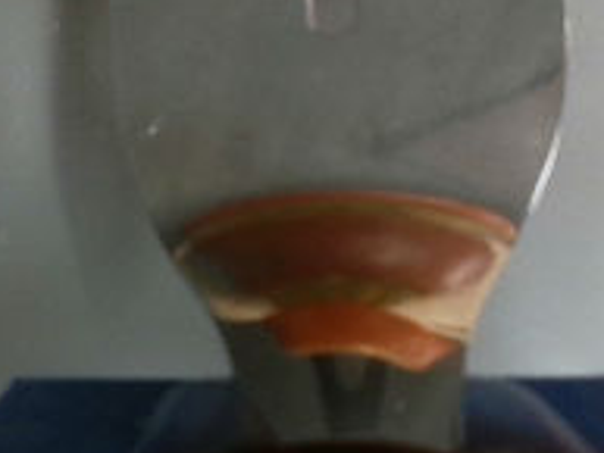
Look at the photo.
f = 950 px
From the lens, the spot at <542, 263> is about 12 cm away.
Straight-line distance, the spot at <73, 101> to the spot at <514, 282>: 6 cm.
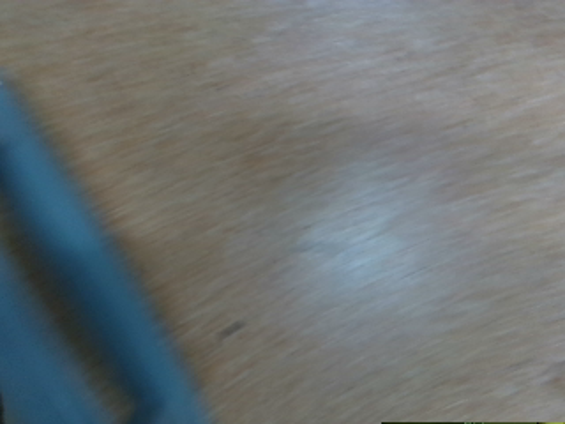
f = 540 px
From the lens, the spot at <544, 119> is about 17 cm away.
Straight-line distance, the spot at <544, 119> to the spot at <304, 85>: 7 cm.
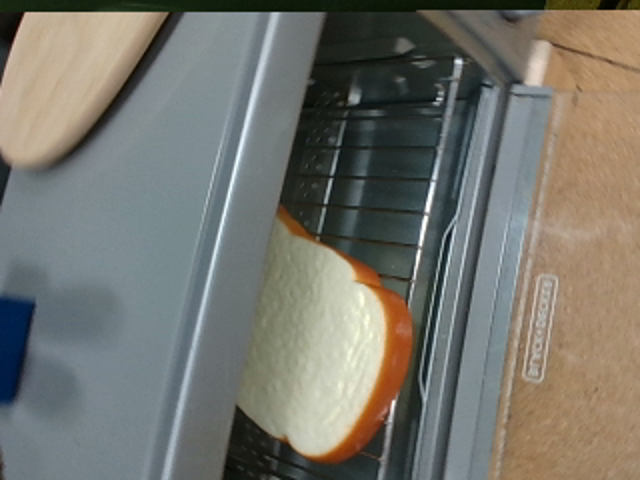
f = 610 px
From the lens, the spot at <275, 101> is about 25 cm away.
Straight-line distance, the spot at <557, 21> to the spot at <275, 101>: 29 cm.
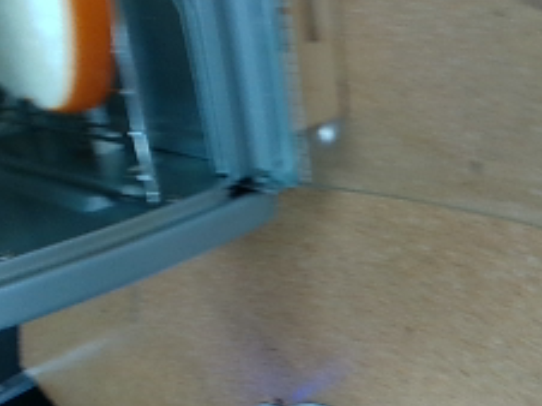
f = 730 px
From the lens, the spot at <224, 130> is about 36 cm away.
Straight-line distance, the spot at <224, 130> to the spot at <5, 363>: 66 cm.
